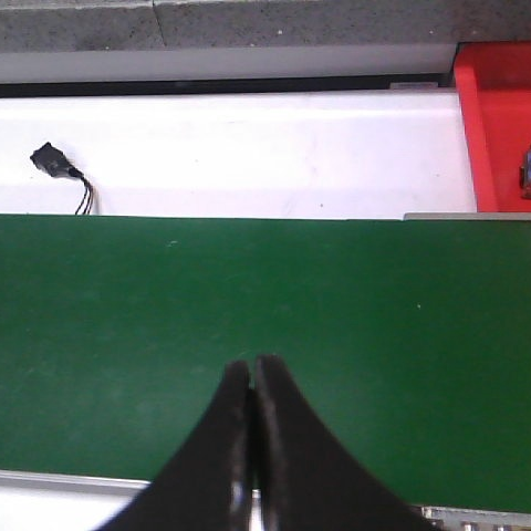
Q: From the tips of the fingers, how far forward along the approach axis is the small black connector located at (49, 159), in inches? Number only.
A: 13.0
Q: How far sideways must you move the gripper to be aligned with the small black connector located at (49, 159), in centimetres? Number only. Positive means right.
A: -15.8
